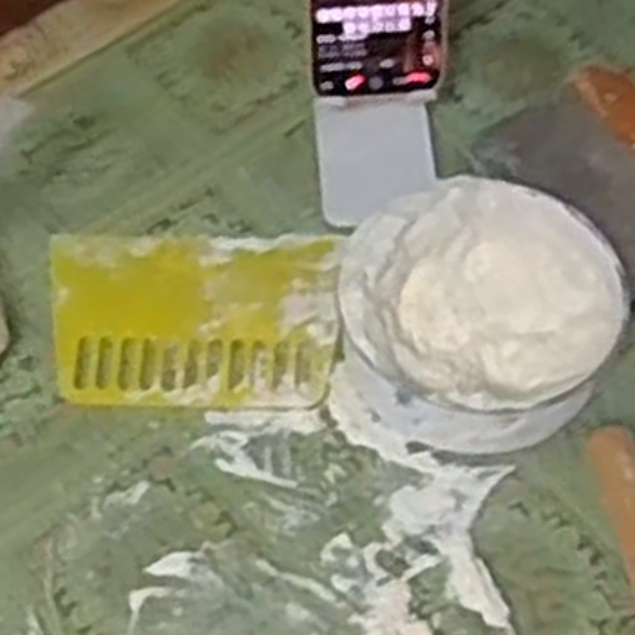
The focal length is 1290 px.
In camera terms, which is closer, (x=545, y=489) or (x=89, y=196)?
(x=545, y=489)

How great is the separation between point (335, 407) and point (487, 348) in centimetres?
8.4

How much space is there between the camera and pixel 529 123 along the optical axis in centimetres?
79.7

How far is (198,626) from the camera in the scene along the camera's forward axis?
604mm

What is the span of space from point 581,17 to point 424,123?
0.160m

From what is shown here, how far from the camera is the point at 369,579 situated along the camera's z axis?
0.621 m

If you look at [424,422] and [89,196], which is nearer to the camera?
[424,422]

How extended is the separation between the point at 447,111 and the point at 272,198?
5.02 inches

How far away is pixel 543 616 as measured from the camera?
61.6 cm

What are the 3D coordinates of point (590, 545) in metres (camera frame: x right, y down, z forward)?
(0.135, 0.113, 0.641)

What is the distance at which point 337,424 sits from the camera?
0.674m

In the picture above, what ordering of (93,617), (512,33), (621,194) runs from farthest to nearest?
(512,33) → (621,194) → (93,617)

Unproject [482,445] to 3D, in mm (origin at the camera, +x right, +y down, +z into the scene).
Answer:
(81, 64, 643)

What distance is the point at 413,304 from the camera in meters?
0.685

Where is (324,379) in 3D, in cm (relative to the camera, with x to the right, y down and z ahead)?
(0.4, 3.3, 68.8)

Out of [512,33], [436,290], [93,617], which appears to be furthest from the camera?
[512,33]

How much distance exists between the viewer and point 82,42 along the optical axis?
2.736 ft

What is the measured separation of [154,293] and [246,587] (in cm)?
18.5

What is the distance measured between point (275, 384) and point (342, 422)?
4.2cm

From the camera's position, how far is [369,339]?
0.636 metres

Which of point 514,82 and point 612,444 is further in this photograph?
point 514,82

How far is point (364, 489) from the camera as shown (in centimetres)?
65.0

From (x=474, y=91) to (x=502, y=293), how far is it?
180 millimetres
